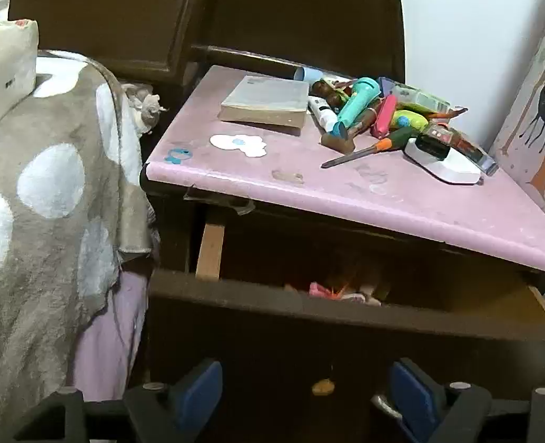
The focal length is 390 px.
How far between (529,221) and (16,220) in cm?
49.6

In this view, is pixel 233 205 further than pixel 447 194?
No

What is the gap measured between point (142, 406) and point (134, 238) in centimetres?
32.9

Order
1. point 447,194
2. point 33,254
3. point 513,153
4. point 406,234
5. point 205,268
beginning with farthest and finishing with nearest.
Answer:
point 513,153 > point 447,194 > point 406,234 > point 205,268 > point 33,254

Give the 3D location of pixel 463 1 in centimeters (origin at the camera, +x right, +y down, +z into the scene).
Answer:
(30.9, -38.7, 53.9)

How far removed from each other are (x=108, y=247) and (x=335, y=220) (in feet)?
0.71

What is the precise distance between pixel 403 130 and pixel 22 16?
516 mm

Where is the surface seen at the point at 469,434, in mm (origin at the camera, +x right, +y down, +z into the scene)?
(40, 43, 64)

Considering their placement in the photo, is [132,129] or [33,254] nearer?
[33,254]

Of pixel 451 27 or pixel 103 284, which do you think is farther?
pixel 451 27

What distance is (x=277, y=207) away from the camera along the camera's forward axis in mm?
305

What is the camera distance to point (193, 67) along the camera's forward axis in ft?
1.56

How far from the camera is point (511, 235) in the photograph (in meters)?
0.34

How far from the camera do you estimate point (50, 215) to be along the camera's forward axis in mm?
248

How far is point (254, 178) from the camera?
29.8 centimetres

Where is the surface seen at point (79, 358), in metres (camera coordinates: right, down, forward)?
(-0.171, 0.113, 0.299)

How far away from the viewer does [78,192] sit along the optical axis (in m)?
0.29

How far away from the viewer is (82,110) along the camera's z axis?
317 millimetres

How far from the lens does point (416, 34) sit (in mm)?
581

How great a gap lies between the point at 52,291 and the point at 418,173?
36.3 centimetres

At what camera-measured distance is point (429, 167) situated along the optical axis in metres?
0.41

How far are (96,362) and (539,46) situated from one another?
0.80m

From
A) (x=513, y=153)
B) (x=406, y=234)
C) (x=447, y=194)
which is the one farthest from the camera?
(x=513, y=153)
